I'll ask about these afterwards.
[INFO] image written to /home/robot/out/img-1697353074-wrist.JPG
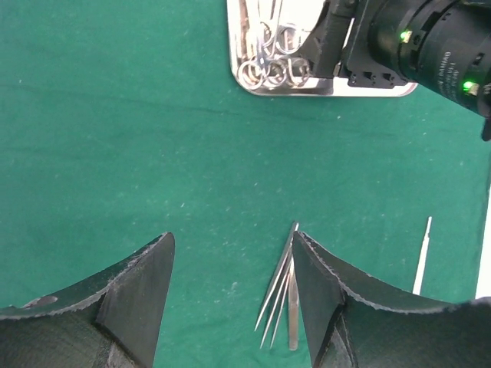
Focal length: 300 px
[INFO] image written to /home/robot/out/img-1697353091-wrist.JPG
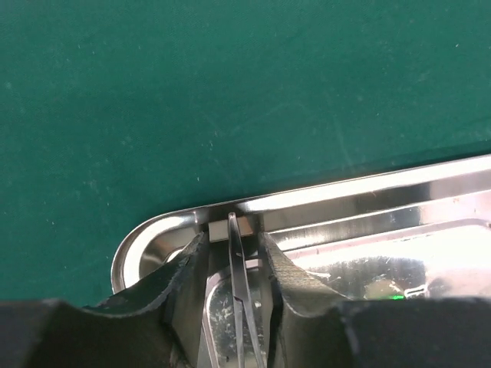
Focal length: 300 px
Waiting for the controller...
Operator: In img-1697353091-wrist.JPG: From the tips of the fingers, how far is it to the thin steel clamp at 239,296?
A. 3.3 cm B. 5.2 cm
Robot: A.
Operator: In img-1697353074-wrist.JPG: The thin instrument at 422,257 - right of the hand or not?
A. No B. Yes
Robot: B.
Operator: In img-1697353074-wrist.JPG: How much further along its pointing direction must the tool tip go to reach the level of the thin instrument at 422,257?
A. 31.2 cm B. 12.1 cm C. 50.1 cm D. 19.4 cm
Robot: B.
